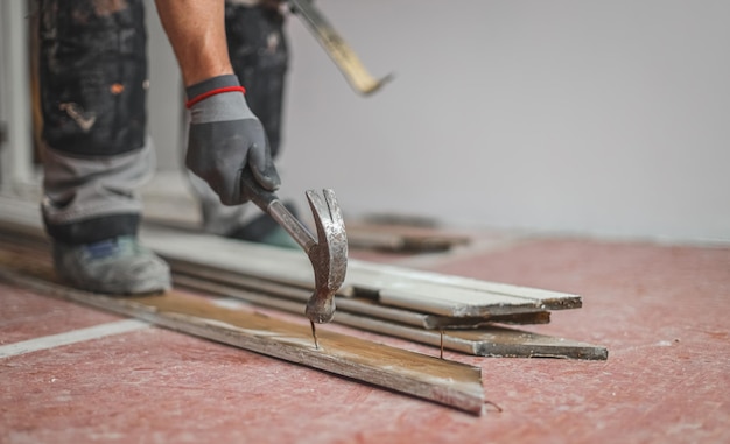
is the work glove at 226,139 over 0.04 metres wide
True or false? true
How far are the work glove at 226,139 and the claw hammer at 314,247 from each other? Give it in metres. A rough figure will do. 0.2
